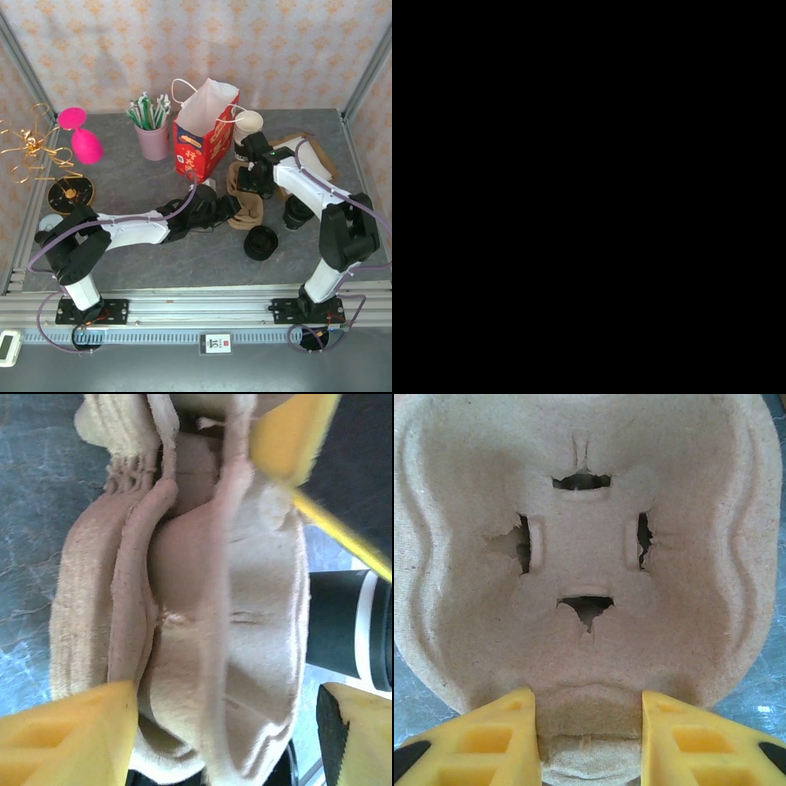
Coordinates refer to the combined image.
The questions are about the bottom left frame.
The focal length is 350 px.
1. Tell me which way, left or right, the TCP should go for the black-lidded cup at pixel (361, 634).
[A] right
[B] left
A
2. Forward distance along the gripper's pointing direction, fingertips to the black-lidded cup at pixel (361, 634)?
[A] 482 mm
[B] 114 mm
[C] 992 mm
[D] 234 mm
B
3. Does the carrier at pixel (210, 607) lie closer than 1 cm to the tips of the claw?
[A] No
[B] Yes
A
